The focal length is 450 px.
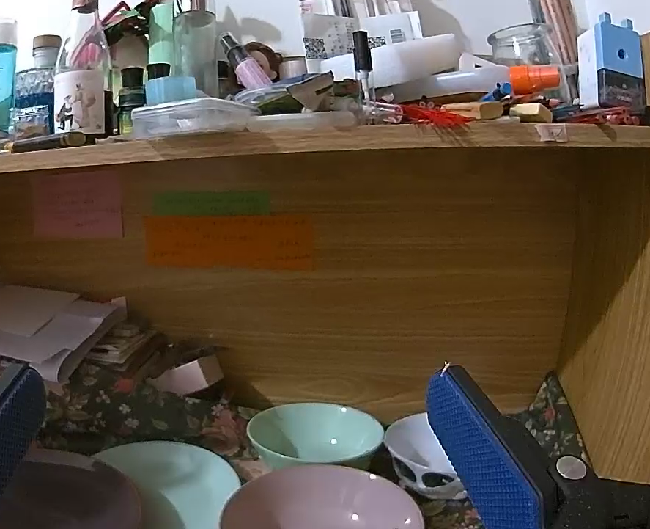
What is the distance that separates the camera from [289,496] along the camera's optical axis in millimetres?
368

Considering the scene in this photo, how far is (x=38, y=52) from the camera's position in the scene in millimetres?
327

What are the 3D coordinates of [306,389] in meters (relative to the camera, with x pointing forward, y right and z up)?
(0.553, -0.020, -0.157)

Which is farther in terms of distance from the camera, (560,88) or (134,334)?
(134,334)

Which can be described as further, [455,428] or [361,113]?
[361,113]

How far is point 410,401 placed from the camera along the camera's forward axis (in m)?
0.547

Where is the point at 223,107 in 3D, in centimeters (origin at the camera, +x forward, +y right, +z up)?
(27.0, -6.2, 10.0)

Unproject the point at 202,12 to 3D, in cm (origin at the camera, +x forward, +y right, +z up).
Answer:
(36.2, -10.5, 23.4)

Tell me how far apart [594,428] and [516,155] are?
12.00 inches

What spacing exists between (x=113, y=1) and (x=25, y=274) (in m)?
0.409

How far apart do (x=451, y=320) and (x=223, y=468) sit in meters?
0.303

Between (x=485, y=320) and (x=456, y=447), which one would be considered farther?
(x=485, y=320)

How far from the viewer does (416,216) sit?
497mm

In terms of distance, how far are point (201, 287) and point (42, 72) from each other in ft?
1.018

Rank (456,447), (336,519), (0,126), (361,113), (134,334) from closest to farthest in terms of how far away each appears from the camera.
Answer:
(456,447)
(361,113)
(336,519)
(0,126)
(134,334)

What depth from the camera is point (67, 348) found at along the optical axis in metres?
0.407

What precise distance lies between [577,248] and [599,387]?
0.533ft

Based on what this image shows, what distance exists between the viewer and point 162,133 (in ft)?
0.875

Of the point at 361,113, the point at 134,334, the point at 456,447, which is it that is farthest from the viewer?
the point at 134,334

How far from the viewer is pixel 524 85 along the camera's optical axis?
0.291m

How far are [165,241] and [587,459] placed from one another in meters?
0.542

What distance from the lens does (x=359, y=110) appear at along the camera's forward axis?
0.914 feet

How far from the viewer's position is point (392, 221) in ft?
1.642
